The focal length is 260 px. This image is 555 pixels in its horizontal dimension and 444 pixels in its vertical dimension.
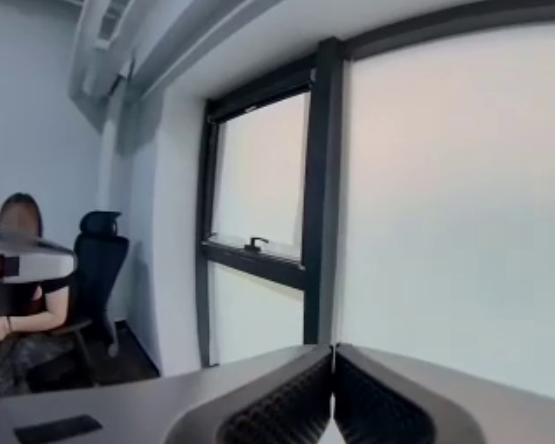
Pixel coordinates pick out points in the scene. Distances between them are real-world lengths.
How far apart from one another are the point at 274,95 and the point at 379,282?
885mm

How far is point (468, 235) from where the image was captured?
0.586m

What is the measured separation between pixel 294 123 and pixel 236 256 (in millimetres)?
695

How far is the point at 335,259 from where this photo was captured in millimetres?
916

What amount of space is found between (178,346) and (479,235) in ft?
5.649

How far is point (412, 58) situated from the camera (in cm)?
69.2

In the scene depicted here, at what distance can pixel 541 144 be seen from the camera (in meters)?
0.432

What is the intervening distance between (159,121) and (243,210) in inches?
28.10

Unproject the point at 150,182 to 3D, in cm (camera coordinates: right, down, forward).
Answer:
(-72.9, -22.0, 149.3)

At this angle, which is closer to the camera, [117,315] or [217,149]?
[217,149]

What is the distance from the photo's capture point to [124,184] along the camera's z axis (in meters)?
1.909

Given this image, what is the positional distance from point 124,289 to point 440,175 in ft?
8.132

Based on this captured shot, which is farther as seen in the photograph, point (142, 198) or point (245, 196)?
point (142, 198)

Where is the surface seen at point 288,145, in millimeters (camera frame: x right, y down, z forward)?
(42, -320, 1093)

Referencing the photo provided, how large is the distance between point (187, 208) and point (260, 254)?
62.0 centimetres

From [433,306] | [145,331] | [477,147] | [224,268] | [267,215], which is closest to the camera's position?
[477,147]

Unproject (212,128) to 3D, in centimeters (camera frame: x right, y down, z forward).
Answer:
(-39.8, -54.7, 153.9)

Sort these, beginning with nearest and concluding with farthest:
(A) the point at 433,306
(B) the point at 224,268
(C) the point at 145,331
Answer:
1. (A) the point at 433,306
2. (B) the point at 224,268
3. (C) the point at 145,331

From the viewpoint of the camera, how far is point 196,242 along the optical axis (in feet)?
5.294

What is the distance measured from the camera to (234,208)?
142.0 cm

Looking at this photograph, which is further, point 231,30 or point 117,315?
point 117,315

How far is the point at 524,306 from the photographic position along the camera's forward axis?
467 millimetres

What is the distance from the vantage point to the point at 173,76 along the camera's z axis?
1.334 meters
